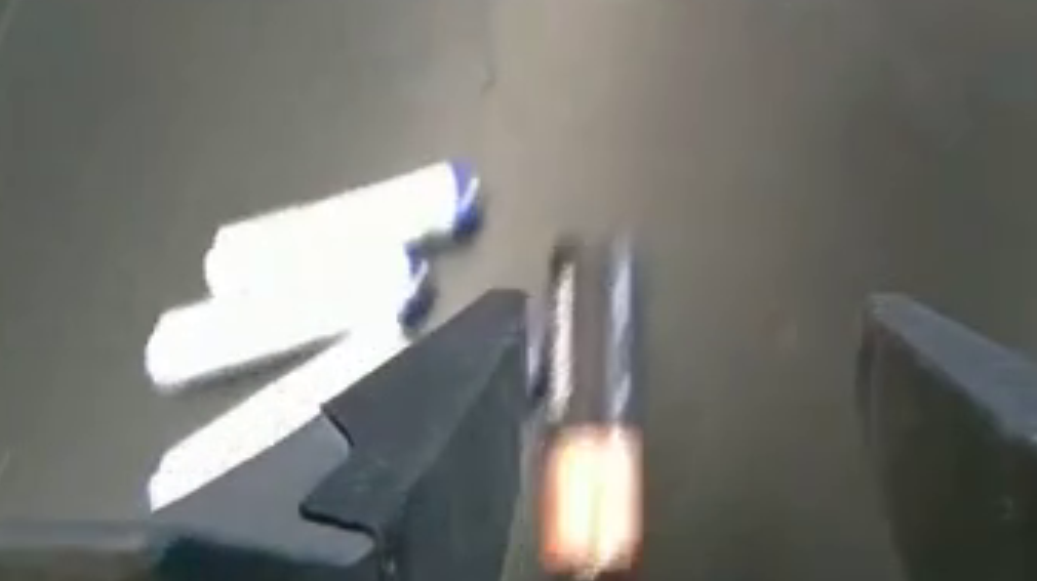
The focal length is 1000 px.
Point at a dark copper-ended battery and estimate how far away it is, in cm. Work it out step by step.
Position in the image: (592, 416)
Endpoints: (590, 241), (590, 579)
Apparent span = 579 − 241 = 338 px
Real span ≈ 5.2 cm
Distance = focal length × real span ÷ apparent span = 1000 × 5.2 ÷ 338 = 15.4 cm
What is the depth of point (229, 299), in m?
0.156
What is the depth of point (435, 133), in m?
0.175
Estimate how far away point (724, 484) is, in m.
0.152
